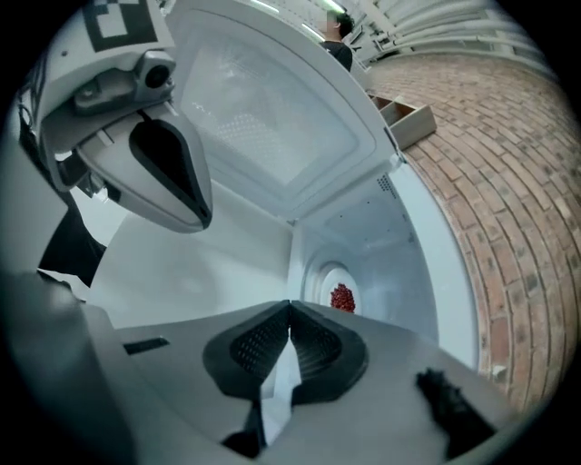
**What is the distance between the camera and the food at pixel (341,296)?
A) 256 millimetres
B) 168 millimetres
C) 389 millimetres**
A

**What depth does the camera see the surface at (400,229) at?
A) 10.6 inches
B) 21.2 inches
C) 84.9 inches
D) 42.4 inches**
A

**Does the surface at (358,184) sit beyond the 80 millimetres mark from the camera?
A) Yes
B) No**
A

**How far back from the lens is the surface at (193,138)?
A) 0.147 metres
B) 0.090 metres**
B

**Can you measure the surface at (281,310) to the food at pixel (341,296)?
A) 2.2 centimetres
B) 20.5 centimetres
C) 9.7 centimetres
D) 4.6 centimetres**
B

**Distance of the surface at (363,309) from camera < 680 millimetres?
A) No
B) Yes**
B

